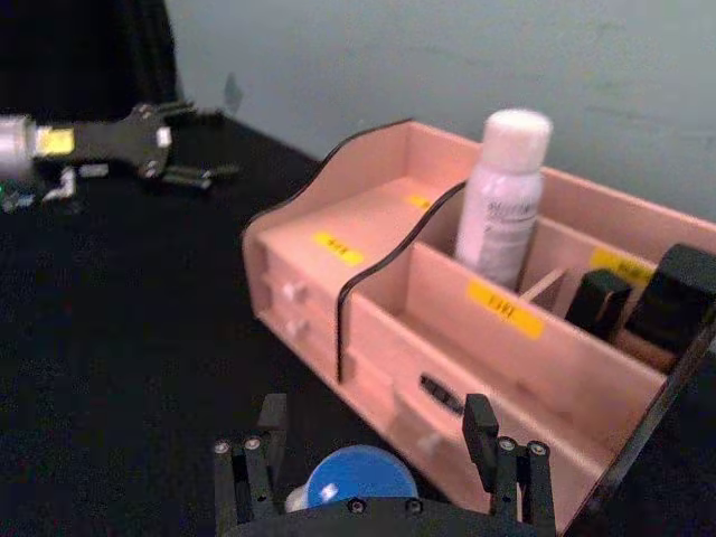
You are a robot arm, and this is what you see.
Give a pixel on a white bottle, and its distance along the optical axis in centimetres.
(506, 200), 25.1 cm
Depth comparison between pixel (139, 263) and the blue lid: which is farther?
Pixel (139, 263).
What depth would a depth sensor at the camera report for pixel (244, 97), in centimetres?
Roughly 77.4 cm.
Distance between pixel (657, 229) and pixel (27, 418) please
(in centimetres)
Roughly 44.2 cm.
